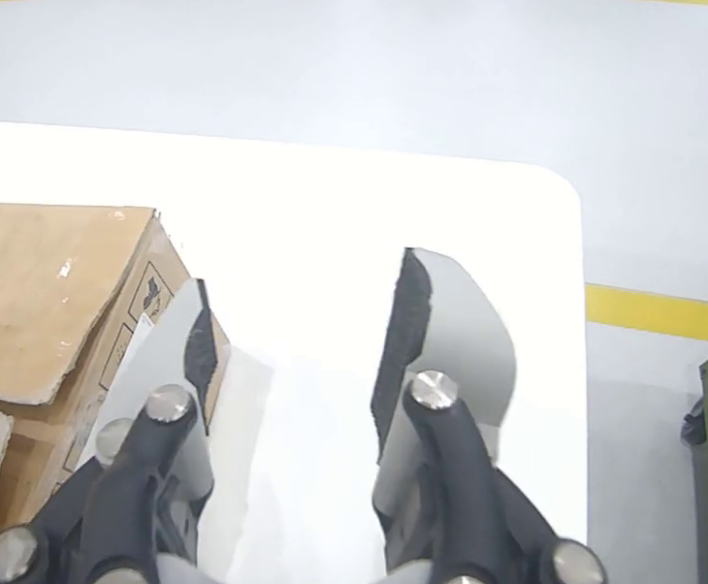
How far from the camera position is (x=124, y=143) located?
53.2 cm

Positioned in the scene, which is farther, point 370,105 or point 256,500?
point 370,105

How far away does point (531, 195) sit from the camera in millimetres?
447

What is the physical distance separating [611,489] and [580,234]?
68.0 cm

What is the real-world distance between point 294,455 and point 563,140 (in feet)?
4.410

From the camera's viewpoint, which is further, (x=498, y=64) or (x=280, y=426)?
(x=498, y=64)

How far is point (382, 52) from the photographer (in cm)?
165.6

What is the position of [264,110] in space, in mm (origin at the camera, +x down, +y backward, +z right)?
(-597, -1515, -310)

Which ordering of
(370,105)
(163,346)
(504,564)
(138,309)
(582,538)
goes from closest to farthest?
(504,564), (163,346), (138,309), (582,538), (370,105)

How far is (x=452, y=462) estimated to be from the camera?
0.078m

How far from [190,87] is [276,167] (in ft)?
4.478

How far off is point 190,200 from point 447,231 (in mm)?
262

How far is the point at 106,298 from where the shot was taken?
208mm

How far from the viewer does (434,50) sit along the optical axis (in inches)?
64.65

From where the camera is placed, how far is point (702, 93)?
4.826 ft

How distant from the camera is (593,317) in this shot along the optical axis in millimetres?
1073

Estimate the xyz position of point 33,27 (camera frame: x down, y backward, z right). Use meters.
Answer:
(-1.230, -1.960, -1.492)

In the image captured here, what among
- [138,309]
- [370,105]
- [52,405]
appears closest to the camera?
[52,405]

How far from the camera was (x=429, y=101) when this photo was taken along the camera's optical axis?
149.4 cm

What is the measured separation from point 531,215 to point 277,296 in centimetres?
24.1

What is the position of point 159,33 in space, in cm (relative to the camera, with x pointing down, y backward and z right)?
(-106.8, -182.9, -81.4)

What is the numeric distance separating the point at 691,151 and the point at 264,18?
1.567m

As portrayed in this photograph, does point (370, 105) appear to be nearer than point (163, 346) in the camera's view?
No
